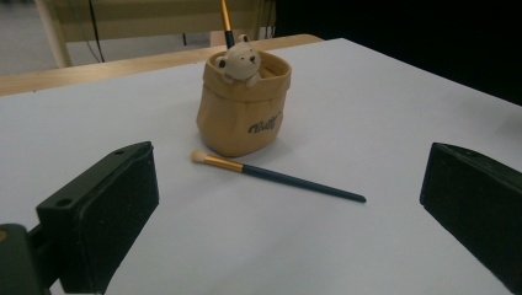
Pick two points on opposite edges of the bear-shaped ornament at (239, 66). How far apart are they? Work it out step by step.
Actual size ≈ 3.2 cm
Opposite edges: (225, 81), (256, 51)
Size in the image = √((256 - 225)² + (81 - 51)²) = 43 px
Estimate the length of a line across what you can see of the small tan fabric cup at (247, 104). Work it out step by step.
Actual size ≈ 7.4 cm
Opposite edges: (202, 98), (282, 109)
Size in the image = √((282 - 202)² + (109 - 98)²) = 81 px
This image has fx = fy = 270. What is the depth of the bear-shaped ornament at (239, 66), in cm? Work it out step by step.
Depth = focal length × actual size / size in the image = 270 × 3.2 / 43 = 20.1 cm
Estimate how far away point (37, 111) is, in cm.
26.6
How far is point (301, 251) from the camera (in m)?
0.18
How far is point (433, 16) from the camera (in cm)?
86.1
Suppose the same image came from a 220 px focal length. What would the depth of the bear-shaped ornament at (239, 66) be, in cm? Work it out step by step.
Depth = focal length × actual size / size in the image = 220 × 3.2 / 43 = 16.4 cm
